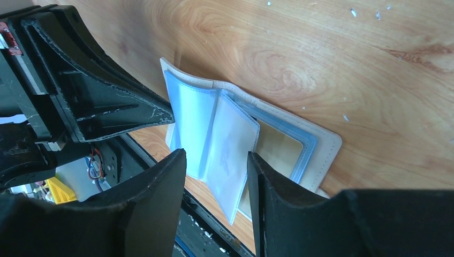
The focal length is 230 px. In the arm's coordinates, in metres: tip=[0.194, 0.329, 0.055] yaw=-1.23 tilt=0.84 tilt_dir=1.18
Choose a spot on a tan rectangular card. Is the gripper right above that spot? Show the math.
Tan rectangular card: at (275, 144)
Spot straight below the gripper: (240, 141)
Error right in the picture ≈ 0.022 m
Error up in the picture ≈ 0.000 m
Picture right, in the arm's axes = (cos(yaw), sin(yaw)) = (cos(-1.23), sin(-1.23)) = (0.334, -0.942)
Picture up, in the arm's axes = (-sin(yaw), cos(yaw)) = (0.942, 0.334)
Move = error right × picture right + error up × picture up = 0.022 × (0.334, -0.942) + 0.000 × (0.942, 0.334) = (0.007, -0.021) m
New position = tip + move = (0.194, 0.329) + (0.007, -0.021) = (0.201, 0.308) m
Length of the move = √(0.007² + (-0.021)²) = 0.022 m
Lined up (within 0.02 m)? 0.022 ≥ 0.02, so no
